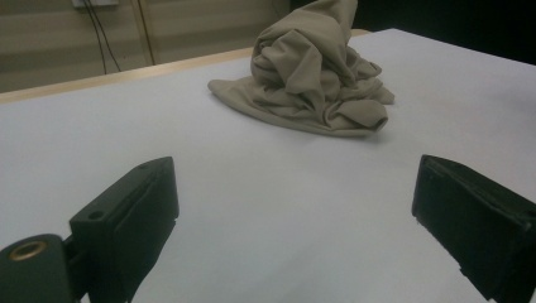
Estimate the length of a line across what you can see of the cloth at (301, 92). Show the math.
Physical size ≈ 13.1 cm
Endpoints: (274, 23), (317, 133)
Apparent size = √((317 - 274)² + (133 - 23)²) = 118 px
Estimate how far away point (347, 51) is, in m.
0.314
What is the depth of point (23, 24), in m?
1.076
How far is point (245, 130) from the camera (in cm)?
30.0
